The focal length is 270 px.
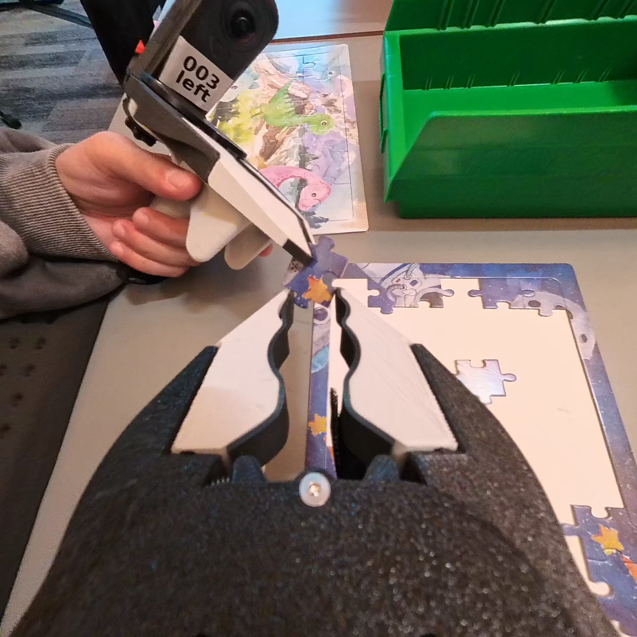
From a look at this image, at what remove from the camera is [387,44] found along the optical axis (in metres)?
0.27

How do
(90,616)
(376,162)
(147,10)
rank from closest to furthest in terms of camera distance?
(90,616)
(376,162)
(147,10)

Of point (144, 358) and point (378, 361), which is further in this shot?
point (144, 358)

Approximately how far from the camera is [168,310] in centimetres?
23.9

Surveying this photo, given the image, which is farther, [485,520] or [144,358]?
[144,358]

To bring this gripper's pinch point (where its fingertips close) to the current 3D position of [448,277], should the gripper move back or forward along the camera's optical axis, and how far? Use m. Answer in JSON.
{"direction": "forward", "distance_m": 0.079}

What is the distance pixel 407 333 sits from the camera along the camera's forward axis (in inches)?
8.52

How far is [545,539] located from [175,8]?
27.5 centimetres

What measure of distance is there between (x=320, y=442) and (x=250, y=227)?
0.16 meters

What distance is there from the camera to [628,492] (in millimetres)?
169

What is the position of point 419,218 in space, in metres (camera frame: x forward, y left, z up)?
(0.253, -0.095, 0.095)

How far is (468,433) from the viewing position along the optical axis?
65 mm

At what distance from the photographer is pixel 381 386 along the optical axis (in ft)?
0.26

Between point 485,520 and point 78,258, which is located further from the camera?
point 78,258

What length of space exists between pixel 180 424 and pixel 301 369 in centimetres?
14.7

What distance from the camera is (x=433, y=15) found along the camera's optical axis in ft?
0.85

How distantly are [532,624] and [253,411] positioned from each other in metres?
0.06

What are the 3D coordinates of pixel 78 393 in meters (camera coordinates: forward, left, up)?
(0.217, 0.195, -0.061)

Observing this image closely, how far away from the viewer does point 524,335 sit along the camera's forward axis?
0.21 meters

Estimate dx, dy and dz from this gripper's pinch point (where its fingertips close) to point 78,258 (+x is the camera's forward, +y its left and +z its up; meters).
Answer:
(0.066, 0.195, 0.034)

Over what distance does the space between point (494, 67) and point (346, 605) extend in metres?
0.44

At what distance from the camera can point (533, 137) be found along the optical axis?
6.54 inches

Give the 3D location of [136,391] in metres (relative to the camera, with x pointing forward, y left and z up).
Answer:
(0.215, 0.146, -0.059)

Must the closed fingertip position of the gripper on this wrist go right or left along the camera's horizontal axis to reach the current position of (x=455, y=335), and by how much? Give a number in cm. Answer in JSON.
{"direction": "right", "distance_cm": 11.0}

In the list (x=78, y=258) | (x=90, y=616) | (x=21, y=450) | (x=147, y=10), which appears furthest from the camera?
(x=147, y=10)

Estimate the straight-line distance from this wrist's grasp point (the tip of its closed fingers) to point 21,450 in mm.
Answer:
236

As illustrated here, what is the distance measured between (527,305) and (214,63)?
0.29 metres
